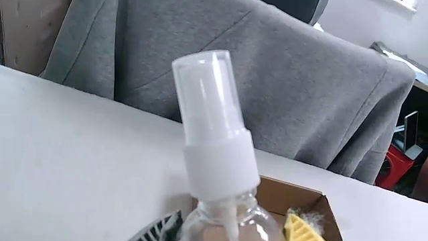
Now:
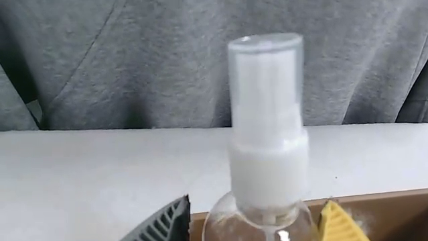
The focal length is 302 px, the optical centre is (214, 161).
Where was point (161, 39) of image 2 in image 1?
hidden
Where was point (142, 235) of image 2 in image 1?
on the gripper
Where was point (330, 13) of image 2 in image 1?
[299, 94]
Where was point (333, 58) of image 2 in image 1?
[296, 119]
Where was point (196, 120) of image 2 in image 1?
hidden
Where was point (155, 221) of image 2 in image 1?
on the gripper
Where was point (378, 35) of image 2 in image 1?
[324, 114]
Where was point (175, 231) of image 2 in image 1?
on the gripper
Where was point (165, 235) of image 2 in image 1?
on the gripper
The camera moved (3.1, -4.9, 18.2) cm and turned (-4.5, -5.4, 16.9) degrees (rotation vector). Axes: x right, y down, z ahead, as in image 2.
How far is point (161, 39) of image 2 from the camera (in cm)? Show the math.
In image 1: hidden, so can't triangulate
Estimated depth ≈ 29.1 cm
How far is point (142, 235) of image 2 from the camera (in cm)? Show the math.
In image 1: it moves with the camera, so can't triangulate
Estimated depth ≈ 10.5 cm
